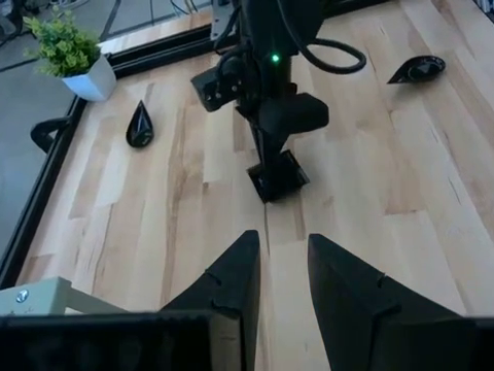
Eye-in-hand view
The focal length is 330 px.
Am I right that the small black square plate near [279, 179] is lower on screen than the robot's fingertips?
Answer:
no
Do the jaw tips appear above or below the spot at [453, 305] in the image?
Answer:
above
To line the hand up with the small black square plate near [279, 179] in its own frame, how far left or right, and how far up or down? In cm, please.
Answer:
right: 1.7; down: 7.4
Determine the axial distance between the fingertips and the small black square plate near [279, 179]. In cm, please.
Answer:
29.1
